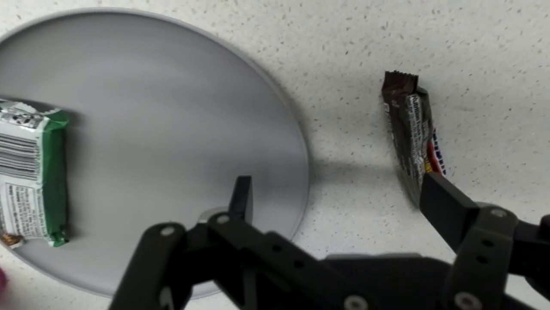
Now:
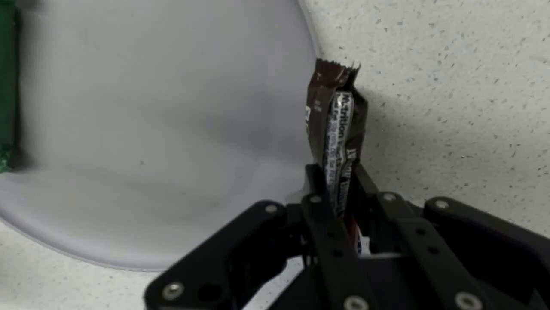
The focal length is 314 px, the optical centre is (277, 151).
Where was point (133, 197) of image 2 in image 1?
hidden
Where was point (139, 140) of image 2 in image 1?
[167, 204]
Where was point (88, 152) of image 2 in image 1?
[126, 219]
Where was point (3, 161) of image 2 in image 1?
[61, 239]
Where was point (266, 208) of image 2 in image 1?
on the gripper
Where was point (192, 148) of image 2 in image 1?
[210, 204]
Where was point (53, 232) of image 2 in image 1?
[104, 283]
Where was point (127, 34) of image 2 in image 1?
[151, 132]
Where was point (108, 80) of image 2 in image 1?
[139, 166]
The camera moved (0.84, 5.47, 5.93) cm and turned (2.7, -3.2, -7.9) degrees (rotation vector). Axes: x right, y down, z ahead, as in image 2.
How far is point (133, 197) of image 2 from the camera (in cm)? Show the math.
Same point in image 1: hidden, so can't triangulate
Depth by eye ≈ 23.6 cm
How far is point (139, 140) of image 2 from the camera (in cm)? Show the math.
Same point in image 1: (167, 204)
Lens distortion: small
Without the rotation = (167, 204) rotated by (-2.7, 3.2, 7.9) degrees = (178, 204)
Shift in y = 204 − 140 = 64 px
Pixels from centre = 204 − 151 = 53 px
Depth = (focal length × move down − pixels from centre × move ahead) / shift = (314 × 5.47 − 53 × 5.93) / 64 = (1717.58 − 314.29) / 64 = 1403.29 / 64 = 21.9 cm
